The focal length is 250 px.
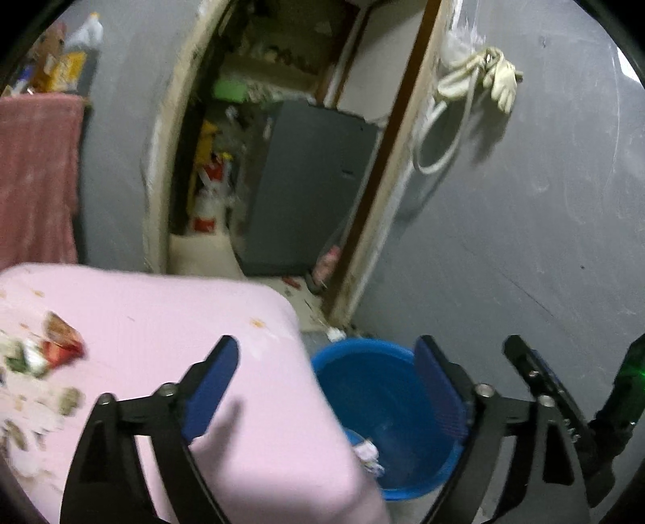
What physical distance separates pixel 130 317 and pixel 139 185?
0.477 meters

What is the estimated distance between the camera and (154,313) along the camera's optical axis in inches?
7.91

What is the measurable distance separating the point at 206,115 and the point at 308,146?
0.839 metres

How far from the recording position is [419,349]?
10.4 cm

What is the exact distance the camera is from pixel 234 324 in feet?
0.742

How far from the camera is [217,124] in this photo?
1.238m

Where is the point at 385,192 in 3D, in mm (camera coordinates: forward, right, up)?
(801, 210, 269)

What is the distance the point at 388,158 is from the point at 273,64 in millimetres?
1391

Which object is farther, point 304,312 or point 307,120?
point 304,312

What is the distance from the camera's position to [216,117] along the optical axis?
1.214 metres

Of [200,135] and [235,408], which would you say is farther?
[200,135]

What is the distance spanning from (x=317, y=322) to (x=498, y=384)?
756 mm

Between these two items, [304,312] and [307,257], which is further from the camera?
[307,257]

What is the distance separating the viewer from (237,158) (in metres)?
1.381

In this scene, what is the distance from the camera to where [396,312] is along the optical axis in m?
0.906

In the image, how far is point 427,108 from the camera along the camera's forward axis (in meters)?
0.623

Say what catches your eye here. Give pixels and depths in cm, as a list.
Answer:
- blue bucket (387, 407): 43.3 cm
- pink cloth (169, 323): 19.8 cm

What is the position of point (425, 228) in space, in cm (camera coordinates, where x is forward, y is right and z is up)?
(80.1, 35.2, 14.8)
